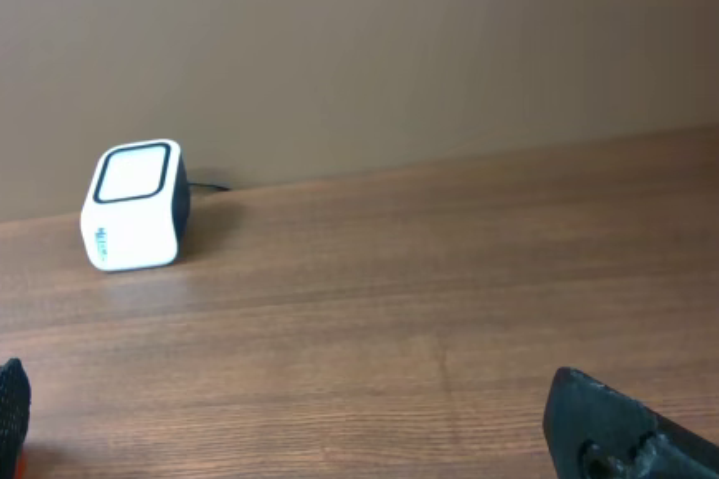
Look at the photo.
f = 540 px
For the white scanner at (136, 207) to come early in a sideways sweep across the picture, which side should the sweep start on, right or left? left
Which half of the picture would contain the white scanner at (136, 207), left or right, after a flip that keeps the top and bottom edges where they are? right
